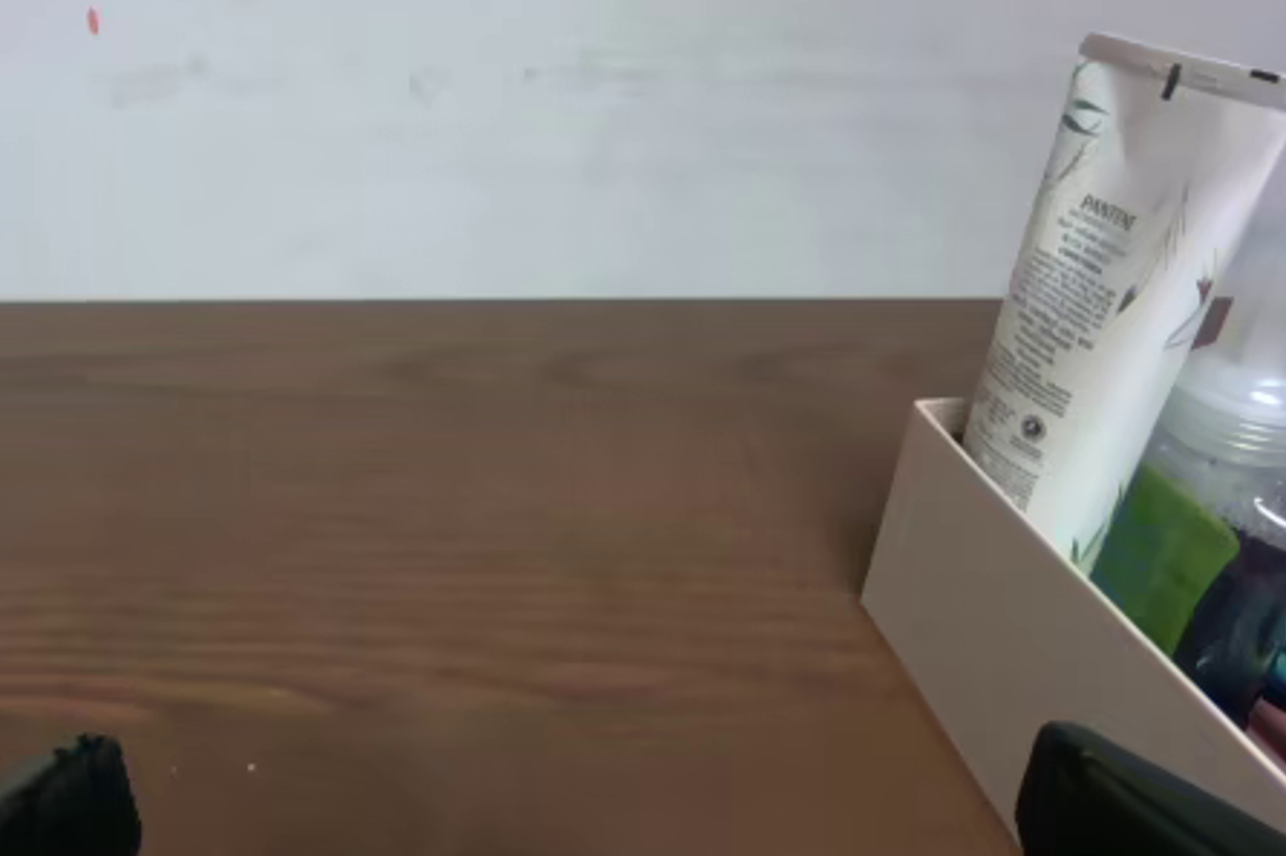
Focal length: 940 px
For a 0.07m opening, is the Pantene tube at (x=1177, y=122) narrow enough? Yes or no? -> Yes.
What's the depth of the Pantene tube at (x=1177, y=122) in this frame, in meters? No need to be exact. -> That's 0.24m.
How big is the Pantene tube at (x=1177, y=122) along its longest side, in meters? No need to be exact. -> Estimated 0.13m.
